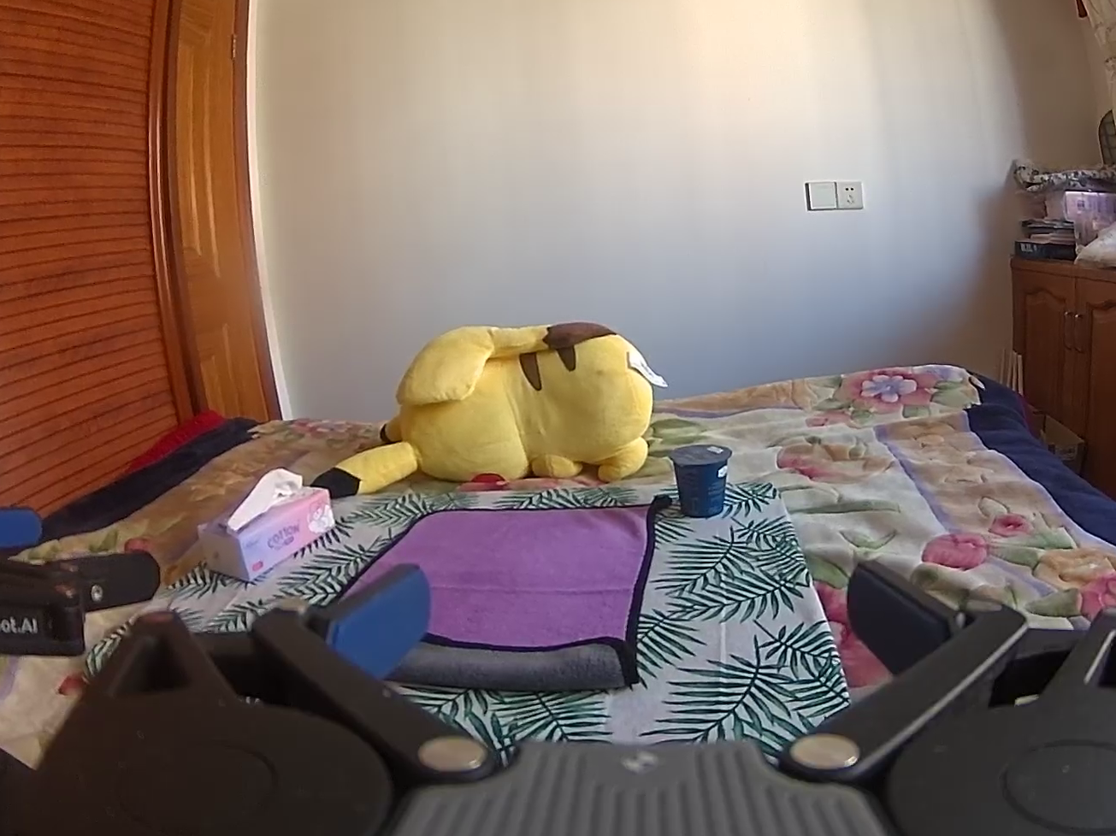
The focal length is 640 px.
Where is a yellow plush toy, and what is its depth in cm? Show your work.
Position in the image: (546, 401)
Edges: (483, 326), (491, 472)
Size in pixels = sqrt((491 - 483)^2 + (472 - 326)^2) = 146 px
Actual size ≈ 21.7 cm
Distance from the camera = focal length * actual size / size in pixels = 640 * 21.7 / 146 = 95.1 cm
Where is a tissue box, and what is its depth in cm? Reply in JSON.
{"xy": [298, 521], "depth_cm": 65.1}
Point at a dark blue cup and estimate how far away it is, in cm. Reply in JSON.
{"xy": [703, 466], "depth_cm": 67.4}
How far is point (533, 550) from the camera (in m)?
0.64
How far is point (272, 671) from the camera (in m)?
0.07
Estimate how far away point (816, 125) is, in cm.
169.3
